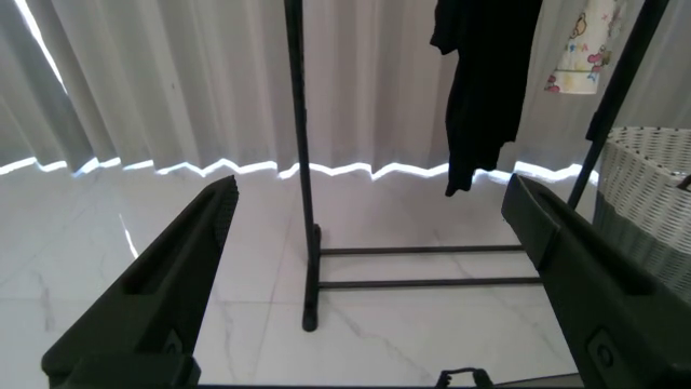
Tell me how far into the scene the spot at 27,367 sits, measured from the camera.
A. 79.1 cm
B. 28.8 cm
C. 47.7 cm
A
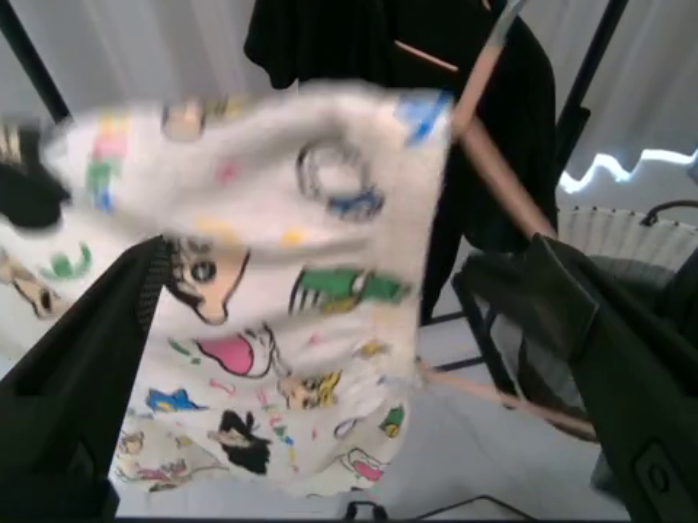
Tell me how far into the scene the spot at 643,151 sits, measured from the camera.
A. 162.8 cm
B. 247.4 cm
A
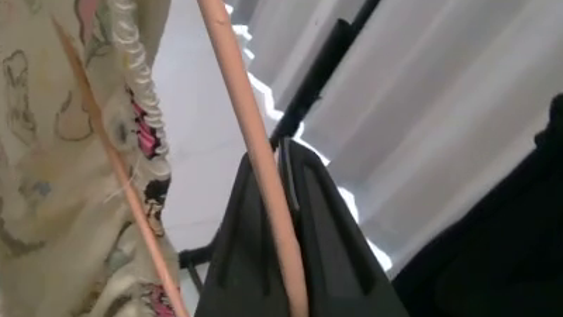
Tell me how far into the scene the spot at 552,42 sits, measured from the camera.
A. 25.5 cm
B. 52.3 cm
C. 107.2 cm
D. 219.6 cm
C
